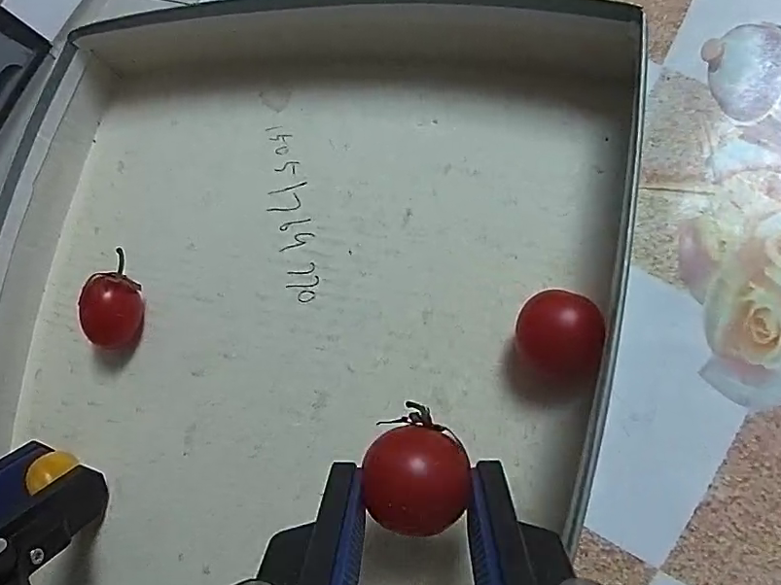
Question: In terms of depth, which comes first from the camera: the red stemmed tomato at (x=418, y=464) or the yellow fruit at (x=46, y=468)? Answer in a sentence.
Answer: That would be the red stemmed tomato.

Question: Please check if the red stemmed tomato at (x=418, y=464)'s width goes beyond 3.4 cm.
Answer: no

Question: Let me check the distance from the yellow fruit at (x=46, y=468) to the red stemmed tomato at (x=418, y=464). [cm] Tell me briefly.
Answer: approx 13.4 cm

